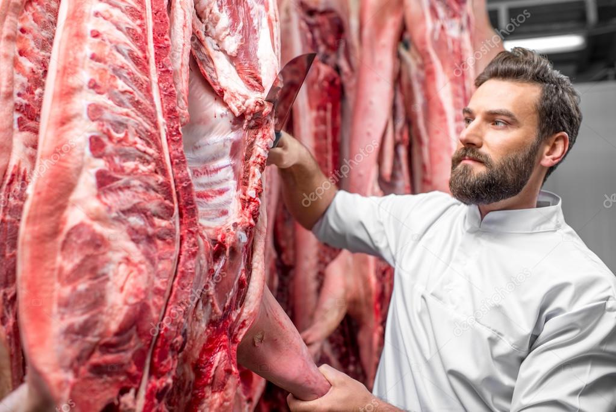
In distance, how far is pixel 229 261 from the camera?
870 millimetres

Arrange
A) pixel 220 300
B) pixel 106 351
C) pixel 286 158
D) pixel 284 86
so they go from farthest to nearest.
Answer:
pixel 286 158 > pixel 284 86 > pixel 220 300 > pixel 106 351

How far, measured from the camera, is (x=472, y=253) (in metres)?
1.40

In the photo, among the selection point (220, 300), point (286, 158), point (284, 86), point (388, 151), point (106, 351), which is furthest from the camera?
point (388, 151)

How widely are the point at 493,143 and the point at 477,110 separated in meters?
0.09

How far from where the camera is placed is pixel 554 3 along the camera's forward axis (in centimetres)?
240

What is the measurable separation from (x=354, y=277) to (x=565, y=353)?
2.23ft

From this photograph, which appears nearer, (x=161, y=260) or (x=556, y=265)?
(x=161, y=260)

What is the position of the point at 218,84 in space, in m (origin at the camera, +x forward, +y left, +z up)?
(0.91, 0.14, 0.20)

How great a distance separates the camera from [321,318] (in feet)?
5.36

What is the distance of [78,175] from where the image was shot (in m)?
0.68

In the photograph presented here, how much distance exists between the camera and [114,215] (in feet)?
2.30

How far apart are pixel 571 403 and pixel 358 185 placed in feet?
2.77

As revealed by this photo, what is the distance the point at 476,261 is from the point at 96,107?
0.98 m

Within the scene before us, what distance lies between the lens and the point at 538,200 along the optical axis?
1.48 metres

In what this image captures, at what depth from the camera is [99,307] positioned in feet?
2.21

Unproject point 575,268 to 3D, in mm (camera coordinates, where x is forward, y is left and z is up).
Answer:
(1233, -585, -136)

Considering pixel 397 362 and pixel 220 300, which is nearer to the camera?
pixel 220 300

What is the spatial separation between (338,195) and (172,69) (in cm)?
84

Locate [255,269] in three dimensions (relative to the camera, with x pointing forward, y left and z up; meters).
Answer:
(0.92, 0.09, -0.10)

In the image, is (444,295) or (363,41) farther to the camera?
(363,41)

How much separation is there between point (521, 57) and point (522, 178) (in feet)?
1.01

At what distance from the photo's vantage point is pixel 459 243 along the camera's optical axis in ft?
4.71
